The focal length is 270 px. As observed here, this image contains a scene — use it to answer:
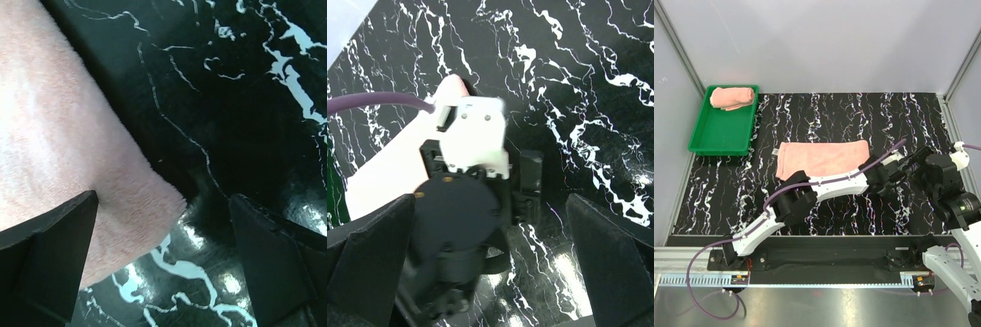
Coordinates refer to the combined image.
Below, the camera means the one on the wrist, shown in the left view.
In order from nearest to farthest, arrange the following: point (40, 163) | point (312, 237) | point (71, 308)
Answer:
point (312, 237) < point (71, 308) < point (40, 163)

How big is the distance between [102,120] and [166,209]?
0.200ft

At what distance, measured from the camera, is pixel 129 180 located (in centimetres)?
14.7

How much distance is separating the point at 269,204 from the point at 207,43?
0.316 feet

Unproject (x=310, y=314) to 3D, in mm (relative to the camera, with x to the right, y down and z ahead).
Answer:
(40, 41, 71)

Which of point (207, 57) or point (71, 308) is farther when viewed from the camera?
point (207, 57)

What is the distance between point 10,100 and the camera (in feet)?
0.531

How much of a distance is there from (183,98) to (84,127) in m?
0.059

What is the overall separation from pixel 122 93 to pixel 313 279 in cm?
13.9

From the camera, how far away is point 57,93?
0.152 meters

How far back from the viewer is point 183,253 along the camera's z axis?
6.63 inches

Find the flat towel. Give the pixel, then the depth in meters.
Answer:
[30, 122], 0.159 meters

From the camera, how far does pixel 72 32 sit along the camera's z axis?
0.170 m

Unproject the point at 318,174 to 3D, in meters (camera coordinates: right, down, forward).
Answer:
(0.082, 0.006, 0.138)

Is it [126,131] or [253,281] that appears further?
[126,131]

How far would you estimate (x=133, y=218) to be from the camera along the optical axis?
0.147 metres

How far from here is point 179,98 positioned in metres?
0.155

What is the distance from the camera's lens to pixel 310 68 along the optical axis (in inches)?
5.22
